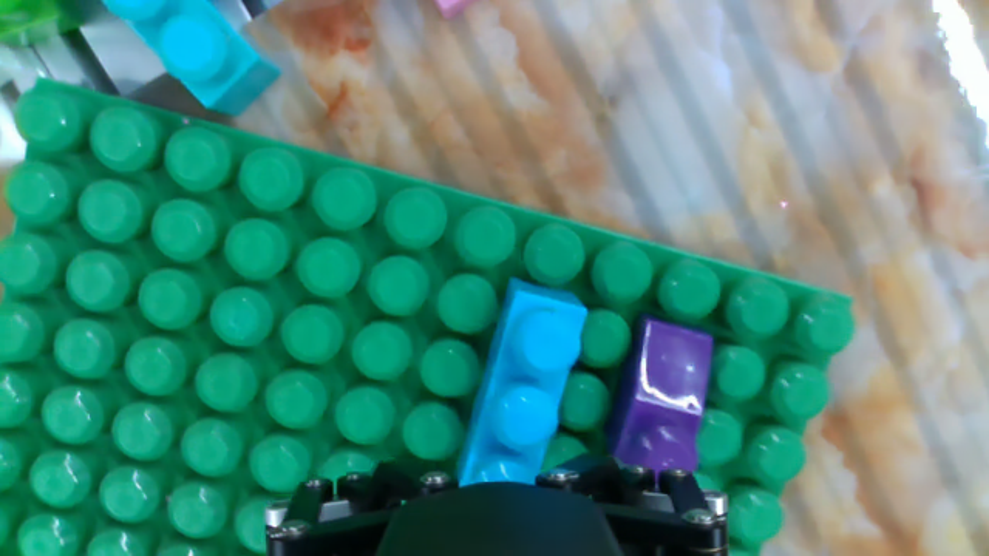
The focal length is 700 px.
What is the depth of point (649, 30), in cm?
33.6
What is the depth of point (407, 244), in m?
0.308
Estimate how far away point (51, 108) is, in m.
0.293
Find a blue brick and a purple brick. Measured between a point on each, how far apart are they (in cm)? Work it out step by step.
Blue brick: pixel (533, 352), depth ≈ 27.6 cm
Purple brick: pixel (657, 411), depth ≈ 30.1 cm
Difference across the image ≈ 6.1 cm
Depth difference = 30.1 − 27.6 = 2.5 cm
Total distance = √(difference across the image² + depth difference²) = √(6.1² + 2.5²) = 6.6 cm
